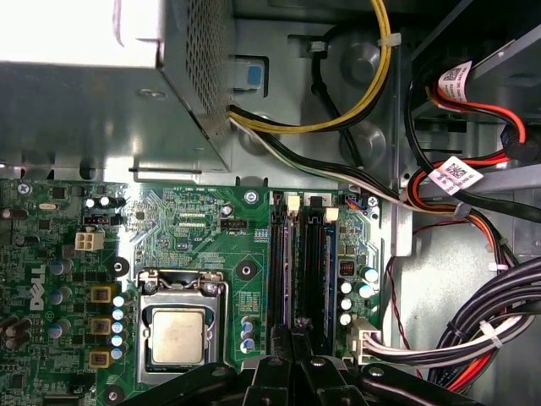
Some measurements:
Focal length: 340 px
Which side of the processor do I nudge, right or left, so it ends up farther from the middle of the image?
(A) right
(B) left
-> A
Could the gripper sweep through the whole left half of the photo and hit the processor?
(A) no
(B) yes
-> B
